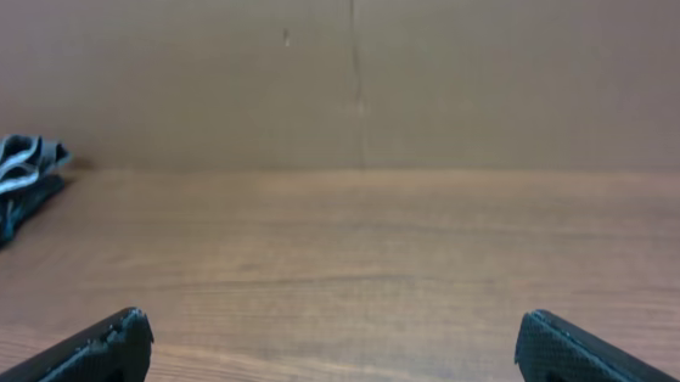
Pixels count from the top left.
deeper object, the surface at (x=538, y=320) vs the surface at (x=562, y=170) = surface at (x=562, y=170)
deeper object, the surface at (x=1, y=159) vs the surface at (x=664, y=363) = surface at (x=1, y=159)
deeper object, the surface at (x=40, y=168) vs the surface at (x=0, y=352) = surface at (x=40, y=168)
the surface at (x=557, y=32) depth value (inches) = 20.3
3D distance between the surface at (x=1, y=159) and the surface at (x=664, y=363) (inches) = 33.0
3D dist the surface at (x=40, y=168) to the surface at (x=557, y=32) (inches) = 31.8
